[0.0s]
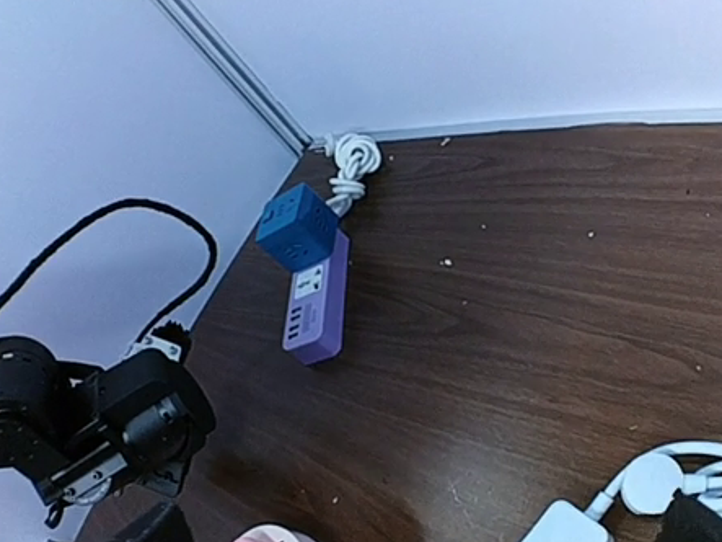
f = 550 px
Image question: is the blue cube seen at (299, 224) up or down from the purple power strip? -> up
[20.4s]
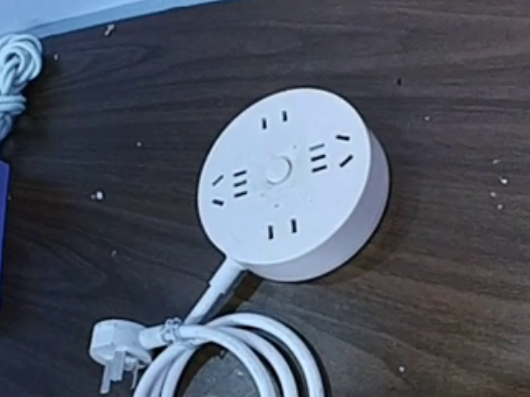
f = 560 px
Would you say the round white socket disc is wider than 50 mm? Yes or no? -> yes
